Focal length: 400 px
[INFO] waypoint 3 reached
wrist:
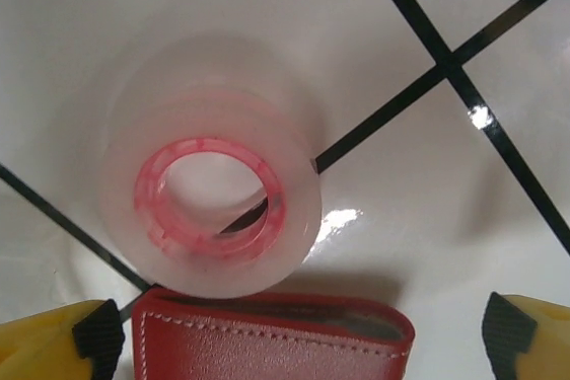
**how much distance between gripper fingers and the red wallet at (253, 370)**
28 mm.

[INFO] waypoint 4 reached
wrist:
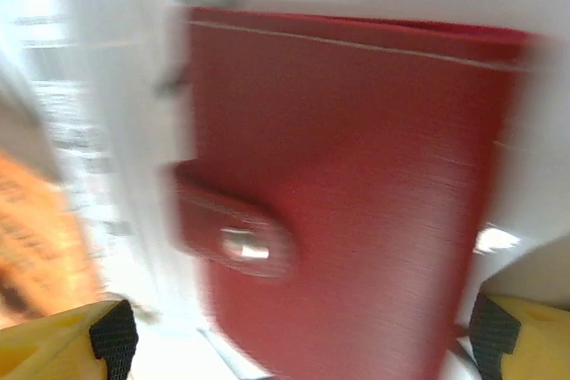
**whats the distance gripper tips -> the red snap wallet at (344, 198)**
33 mm.

